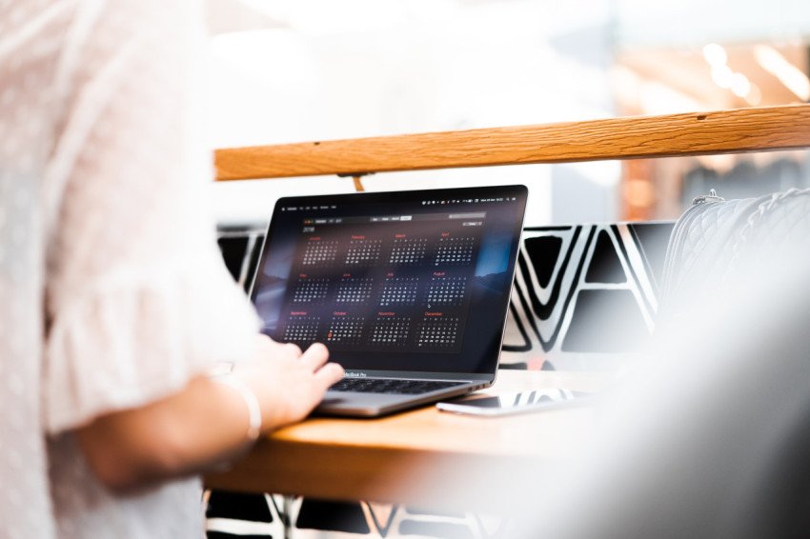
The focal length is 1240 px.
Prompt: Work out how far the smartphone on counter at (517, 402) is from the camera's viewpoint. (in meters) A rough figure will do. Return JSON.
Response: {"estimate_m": 1.2}

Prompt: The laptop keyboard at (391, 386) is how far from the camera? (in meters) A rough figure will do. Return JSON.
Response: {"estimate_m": 1.3}

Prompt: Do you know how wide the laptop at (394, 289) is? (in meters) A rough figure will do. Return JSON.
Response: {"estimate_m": 0.3}

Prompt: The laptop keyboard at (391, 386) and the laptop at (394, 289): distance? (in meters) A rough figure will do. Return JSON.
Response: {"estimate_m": 0.2}

